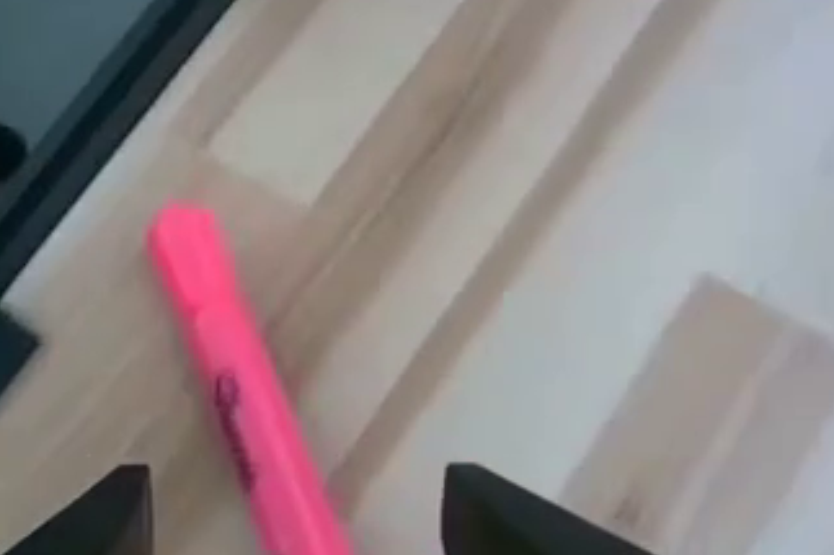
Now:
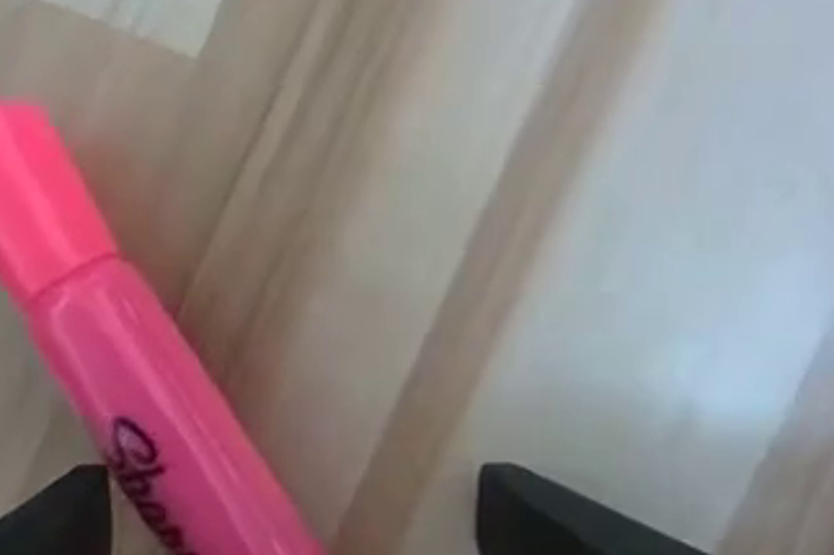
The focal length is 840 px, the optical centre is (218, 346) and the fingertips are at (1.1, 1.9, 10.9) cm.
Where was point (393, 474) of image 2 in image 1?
[372, 444]
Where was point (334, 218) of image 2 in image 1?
[364, 299]
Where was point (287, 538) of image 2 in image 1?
[303, 469]
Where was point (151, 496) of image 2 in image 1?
[231, 416]
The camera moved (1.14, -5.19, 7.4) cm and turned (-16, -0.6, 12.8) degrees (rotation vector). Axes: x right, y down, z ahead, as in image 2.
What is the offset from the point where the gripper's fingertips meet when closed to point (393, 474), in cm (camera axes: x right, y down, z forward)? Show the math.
Match in image 1: (372, 444)
Lens distortion: small
Corrected for the turn = (372, 444) rotated by (16, 0.6, -12.8) degrees = (375, 171)
Disparity in y = 171 - 474 = -303 px
Pixels from centre = 171 - 346 = -175 px
Depth = (focal length · move down - pixels from centre · move ahead) / disparity = (840 · (-5.19) - (-175) · 7.4) / (-303) = (-4359.6 - (-1295)) / (-303) = -3064.6 / (-303) = 10.1 cm
Right of the camera = (x - centre x) · depth / focal length = (393 - 218) · 10.1 / 840 = 2.1 cm
Down from the camera = (y - centre y) · depth / focal length = (474 - 346) · 10.1 / 840 = 1.5 cm
Offset = (right, down, depth) - fingertips = (2.1, 1.5, 10.1) - (1.1, 1.9, 10.9) = (1.0, -0.4, -0.8) cm
Would the fingertips close on that exact spot? yes
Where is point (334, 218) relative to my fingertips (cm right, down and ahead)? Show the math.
Match in image 1: (364, 299)
Lens distortion: small
Corrected for the turn = (364, 299) rotated by (16, 0.6, -12.8) degrees = (340, 20)
Disparity in y = 20 - 218 = -198 px
Pixels from centre = 20 - 346 = -326 px
Depth = (focal length · move down - pixels from centre · move ahead) / disparity = (840 · (-5.19) - (-326) · 7.4) / (-198) = (-4359.6 - (-2412.4)) / (-198) = -1947.2 / (-198) = 9.8 cm
Right of the camera = (x - centre x) · depth / focal length = (334 - 218) · 9.8 / 840 = 1.4 cm
Down from the camera = (y - centre y) · depth / focal length = (218 - 346) · 9.8 / 840 = -1.5 cm
Offset = (right, down, depth) - fingertips = (1.4, -1.5, 9.8) - (1.1, 1.9, 10.9) = (0.3, -3.4, -1.1) cm
Would the fingertips close on that exact spot? no
